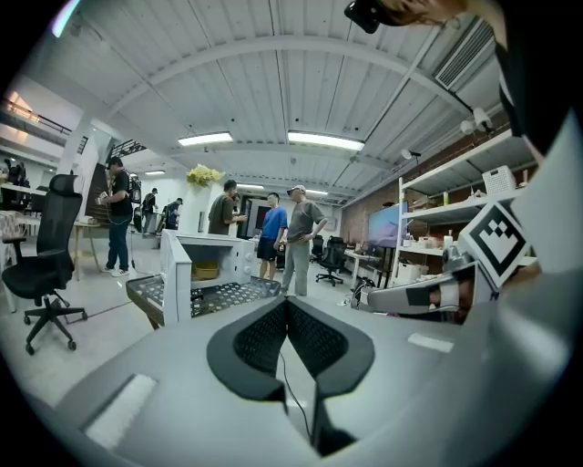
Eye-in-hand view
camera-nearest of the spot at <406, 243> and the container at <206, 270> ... The container at <206, 270>.
